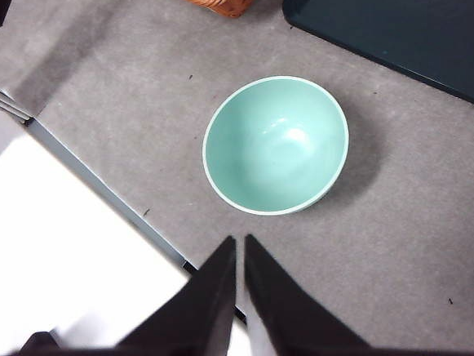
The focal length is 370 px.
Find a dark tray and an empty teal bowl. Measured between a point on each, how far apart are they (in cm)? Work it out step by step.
Dark tray: at (411, 20), depth ≈ 34.6 cm
Empty teal bowl: at (276, 144), depth ≈ 34.4 cm
Gap in the image plane ≈ 17.2 cm
Depth gap = 34.6 - 34.4 = 0.2 cm
Distance = √(gap in the image plane² + depth gap²) = √(17.2² + 0.2²) = 17.2 cm
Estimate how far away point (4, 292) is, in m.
0.397
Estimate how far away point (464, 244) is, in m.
0.275
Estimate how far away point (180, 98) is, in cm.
40.9
